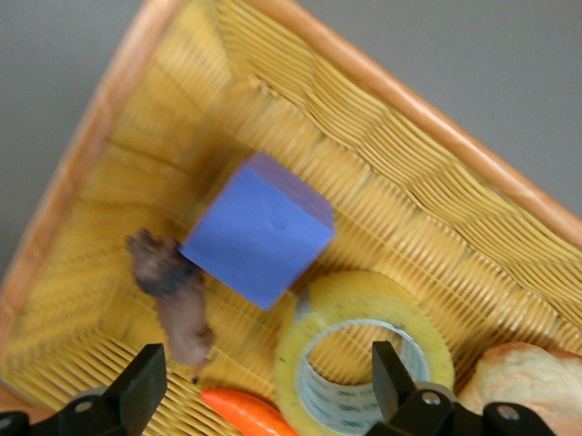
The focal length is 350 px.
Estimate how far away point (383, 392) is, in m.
0.130
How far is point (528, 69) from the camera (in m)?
0.227
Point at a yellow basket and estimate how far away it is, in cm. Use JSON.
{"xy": [211, 82], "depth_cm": 20.9}
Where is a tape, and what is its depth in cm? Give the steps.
Position in the image: (346, 311)
Edge pixels: (275, 389), (421, 314)
Span in pixels = √((421 − 275)² + (389 − 314)²) = 164 px
Real span ≈ 10.3 cm
Depth = focal length × real span ÷ span in pixels = 350 × 10.3 ÷ 164 = 22.0 cm
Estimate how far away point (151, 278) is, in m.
0.183
